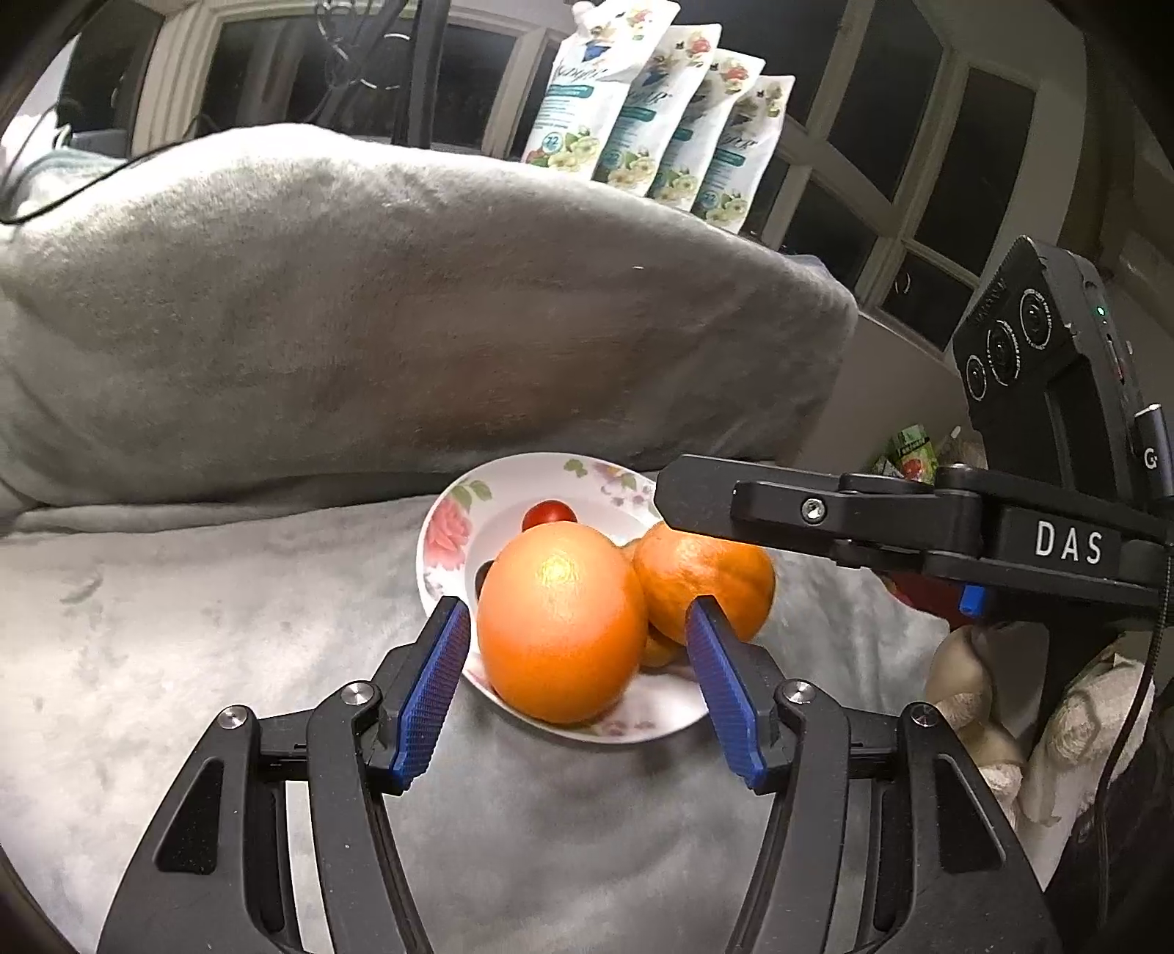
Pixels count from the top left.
A grasp on the large orange located at 560,610 requires a jaw opening of about 6 centimeters.
Taking depth into account, the flowered white plate located at 475,518 and the large orange located at 560,610 are 12 centimeters apart.
